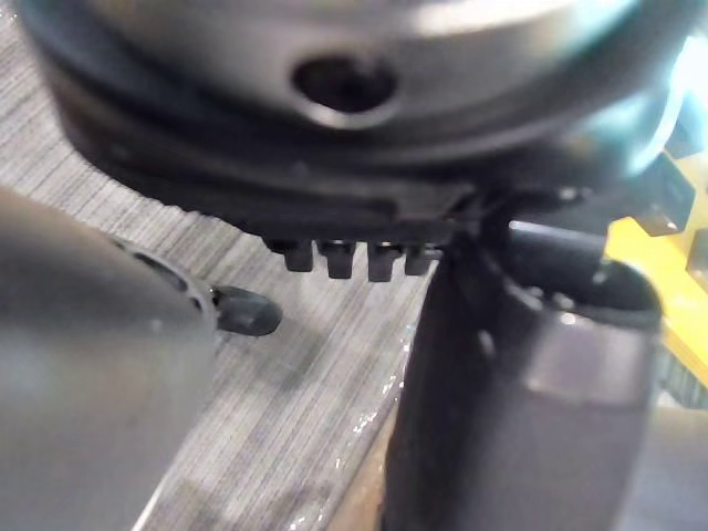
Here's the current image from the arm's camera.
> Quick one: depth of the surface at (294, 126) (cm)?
approx. 4.6 cm
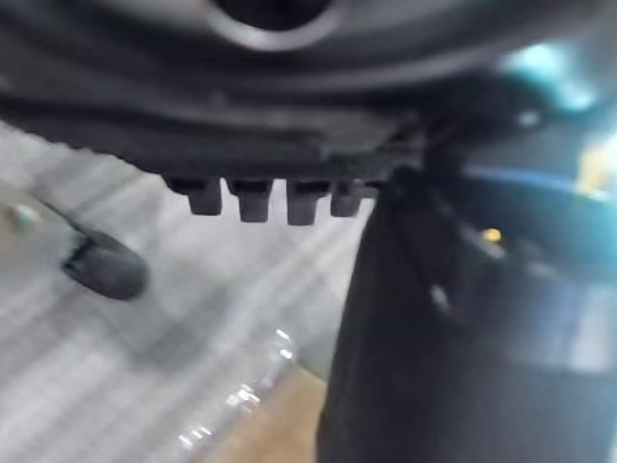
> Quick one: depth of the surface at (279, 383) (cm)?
approx. 61.2 cm
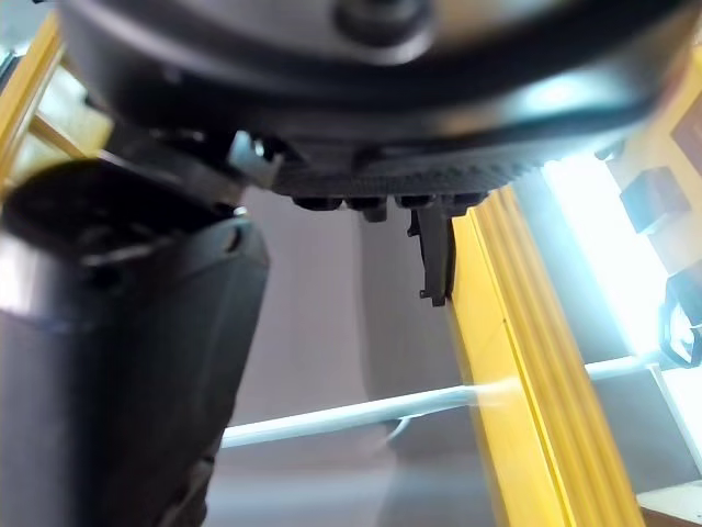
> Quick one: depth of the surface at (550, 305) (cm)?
approx. 24.3 cm
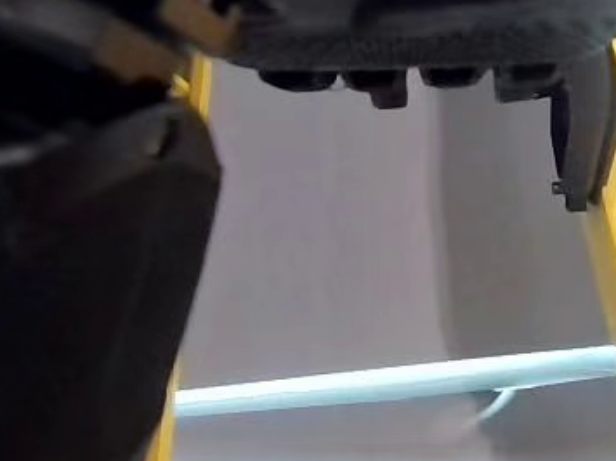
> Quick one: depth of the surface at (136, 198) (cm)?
approx. 6.3 cm
